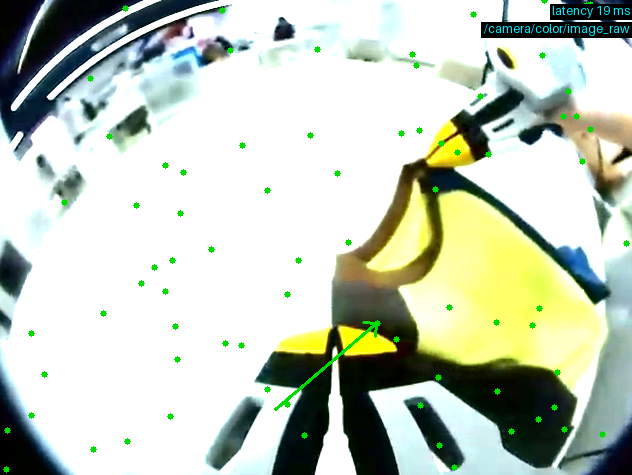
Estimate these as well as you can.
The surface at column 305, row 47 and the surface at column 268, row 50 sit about 0.427 metres from each other.
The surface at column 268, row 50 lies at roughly 1.793 metres from the camera.
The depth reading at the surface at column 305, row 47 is 1.679 metres.
